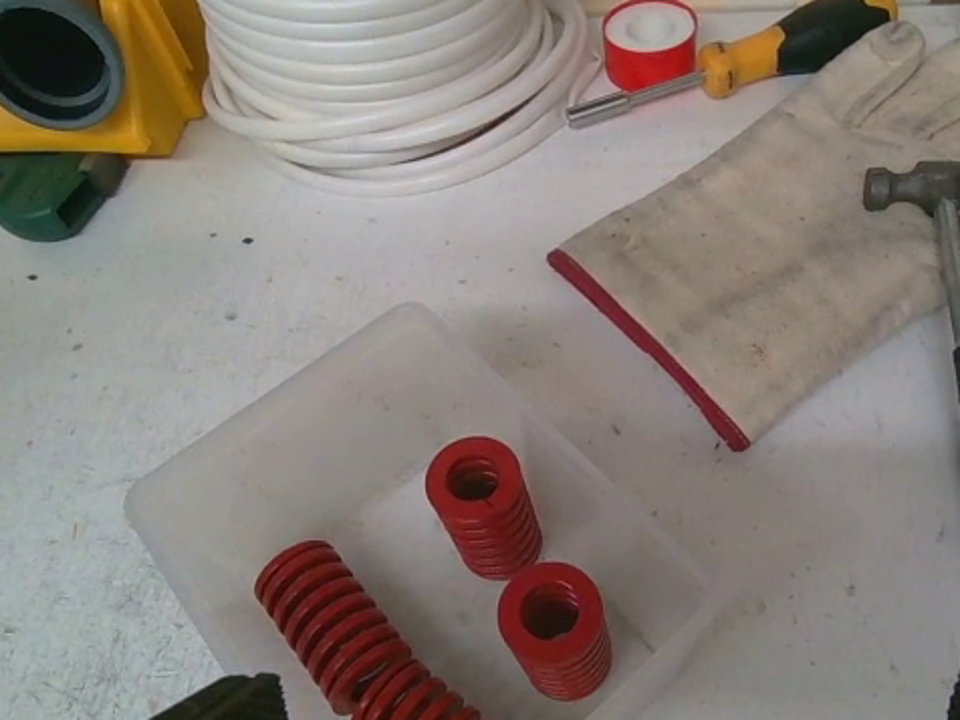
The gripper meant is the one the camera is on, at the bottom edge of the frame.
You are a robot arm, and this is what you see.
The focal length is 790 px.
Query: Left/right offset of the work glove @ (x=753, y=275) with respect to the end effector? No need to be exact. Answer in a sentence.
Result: In the left-right direction, the work glove @ (x=753, y=275) is displaced from the claw by 6cm to the right.
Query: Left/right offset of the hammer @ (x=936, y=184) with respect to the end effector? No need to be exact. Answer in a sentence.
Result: In the left-right direction, the hammer @ (x=936, y=184) is displaced from the claw by 13cm to the right.
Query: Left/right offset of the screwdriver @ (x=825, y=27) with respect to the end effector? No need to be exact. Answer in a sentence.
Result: In the left-right direction, the screwdriver @ (x=825, y=27) is displaced from the claw by 11cm to the right.
